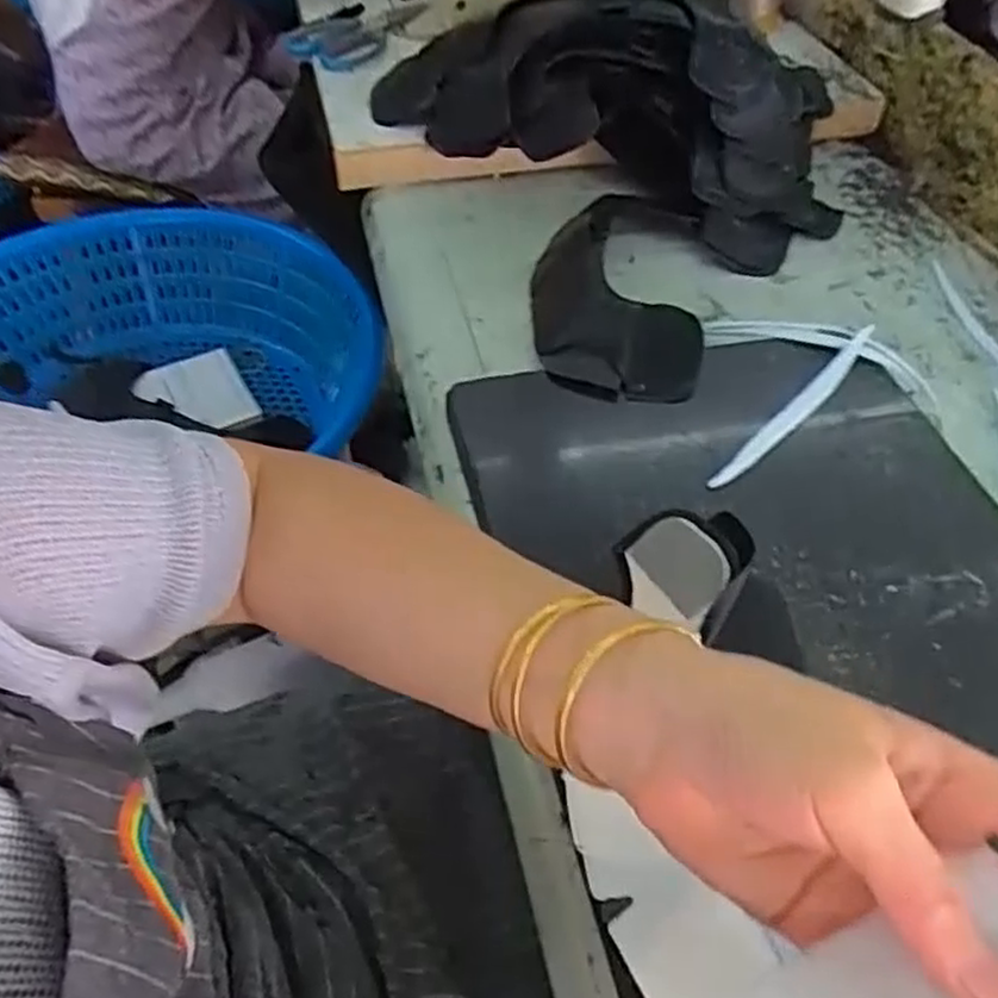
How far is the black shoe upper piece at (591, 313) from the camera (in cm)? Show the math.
Edges: (613, 194), (613, 398)
Actual span: about 14.7 cm
Span in the image = 398 - 194 = 204 px
Focal length: about 850 px
Distance from the camera = focal length * actual span / span in the image = 850 * 14.7 / 204 = 61.2 cm
